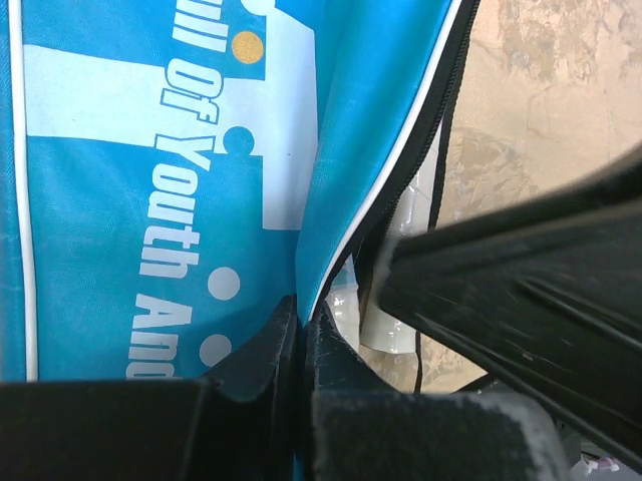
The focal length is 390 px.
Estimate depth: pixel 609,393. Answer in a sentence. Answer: Looking through the camera, pixel 609,393 is about 9.3 cm away.
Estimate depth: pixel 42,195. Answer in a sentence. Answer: Looking through the camera, pixel 42,195 is about 11.9 cm away.
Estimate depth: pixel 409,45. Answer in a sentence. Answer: Looking through the camera, pixel 409,45 is about 12.0 cm away.
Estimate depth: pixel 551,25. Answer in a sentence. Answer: Looking through the camera, pixel 551,25 is about 29.7 cm away.
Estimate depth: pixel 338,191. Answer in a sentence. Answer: Looking through the camera, pixel 338,191 is about 12.9 cm away.
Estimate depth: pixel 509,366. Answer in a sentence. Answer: Looking through the camera, pixel 509,366 is about 9.8 cm away.
